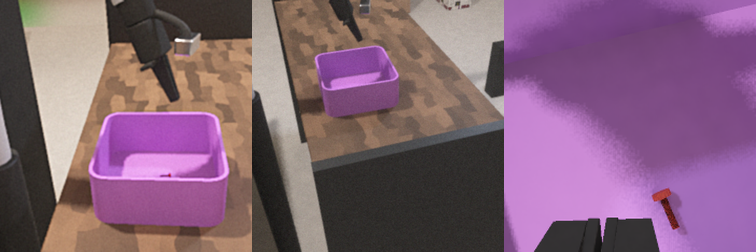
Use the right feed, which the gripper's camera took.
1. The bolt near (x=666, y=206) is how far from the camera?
It's about 22.2 cm away.
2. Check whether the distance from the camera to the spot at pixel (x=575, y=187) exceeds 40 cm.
Nope
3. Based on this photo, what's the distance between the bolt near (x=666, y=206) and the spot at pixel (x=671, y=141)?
Roughly 3.3 cm in a straight line.
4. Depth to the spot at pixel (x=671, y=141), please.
Approximately 23.0 cm.
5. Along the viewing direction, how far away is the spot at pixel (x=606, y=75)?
Depth: 23.1 cm.
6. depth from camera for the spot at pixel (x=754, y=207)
Around 23.0 cm.
